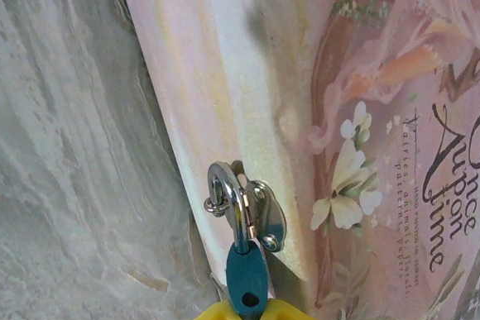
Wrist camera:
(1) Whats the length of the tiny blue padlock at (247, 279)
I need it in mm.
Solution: about 16 millimetres
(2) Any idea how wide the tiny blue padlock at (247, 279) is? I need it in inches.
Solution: about 0.4 inches
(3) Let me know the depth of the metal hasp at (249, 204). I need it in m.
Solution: about 0.092 metres
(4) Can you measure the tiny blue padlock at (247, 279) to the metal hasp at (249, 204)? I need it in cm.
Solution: about 2.1 centimetres
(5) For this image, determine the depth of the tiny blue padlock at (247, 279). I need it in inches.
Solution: about 3.4 inches
